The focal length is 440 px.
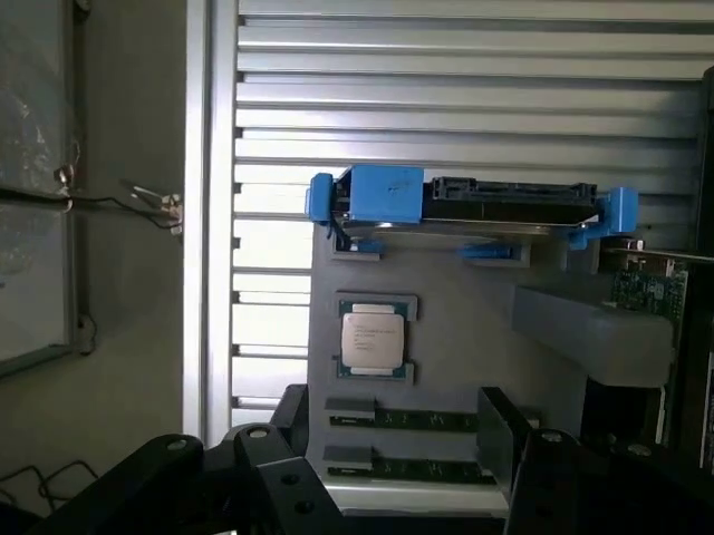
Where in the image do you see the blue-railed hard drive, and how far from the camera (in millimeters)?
[468, 206], 162 millimeters

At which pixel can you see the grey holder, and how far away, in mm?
(468, 356), 312 mm

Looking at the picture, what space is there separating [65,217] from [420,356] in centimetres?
106.8

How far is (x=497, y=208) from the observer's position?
0.16 m

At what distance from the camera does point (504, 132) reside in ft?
1.02

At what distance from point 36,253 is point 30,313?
146 mm

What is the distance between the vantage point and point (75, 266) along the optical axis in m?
1.09

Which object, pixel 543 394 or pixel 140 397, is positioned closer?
pixel 543 394

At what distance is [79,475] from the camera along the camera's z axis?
3.949ft

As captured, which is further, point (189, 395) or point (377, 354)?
point (189, 395)

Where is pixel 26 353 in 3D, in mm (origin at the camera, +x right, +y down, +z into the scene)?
(-767, 189, 1009)

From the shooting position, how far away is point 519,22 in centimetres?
30.7

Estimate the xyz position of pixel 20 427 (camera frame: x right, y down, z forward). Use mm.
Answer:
(-931, 430, 1205)

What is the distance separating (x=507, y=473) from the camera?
10.8 cm

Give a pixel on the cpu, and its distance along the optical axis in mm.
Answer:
[374, 342], 300 mm

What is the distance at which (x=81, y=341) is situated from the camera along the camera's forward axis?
1138 millimetres

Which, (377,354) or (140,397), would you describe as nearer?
(377,354)

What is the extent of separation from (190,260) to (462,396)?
0.725ft

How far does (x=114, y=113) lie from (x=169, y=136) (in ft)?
0.51

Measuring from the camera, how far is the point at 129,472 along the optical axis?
0.269 feet
